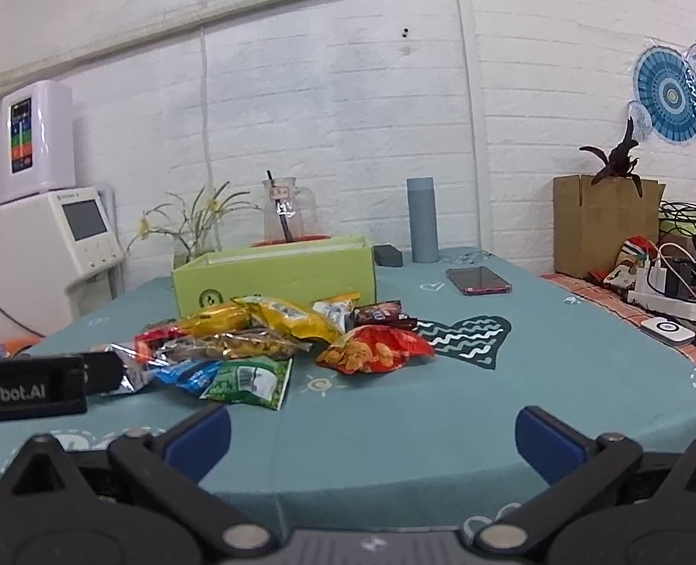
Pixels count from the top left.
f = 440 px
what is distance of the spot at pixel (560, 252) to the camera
Roughly 1.057 m from the viewpoint.

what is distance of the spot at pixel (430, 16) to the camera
Roughly 0.977 m from the viewpoint.

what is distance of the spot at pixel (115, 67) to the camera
Roughly 0.989 m from the viewpoint.

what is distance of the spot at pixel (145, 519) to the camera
Roughly 0.053 m from the viewpoint.

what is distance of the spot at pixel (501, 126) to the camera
Roughly 1.038 m from the viewpoint.

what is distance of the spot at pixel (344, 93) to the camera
Roughly 1.023 m from the viewpoint.

